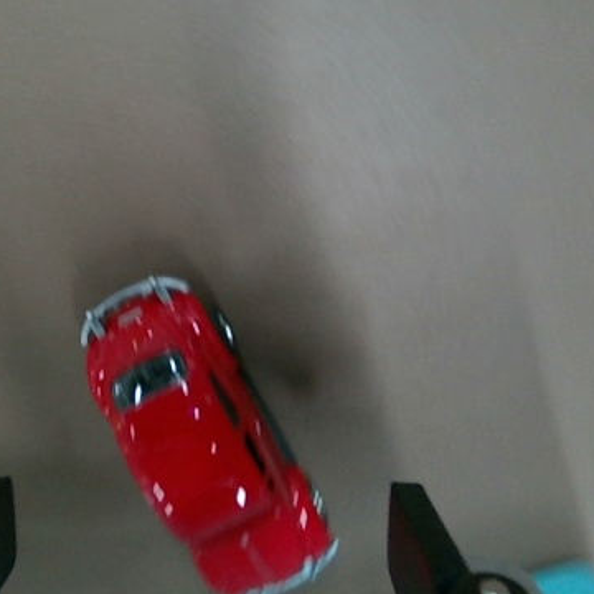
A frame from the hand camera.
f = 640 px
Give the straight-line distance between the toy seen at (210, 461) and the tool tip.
approximately 1.4 centimeters
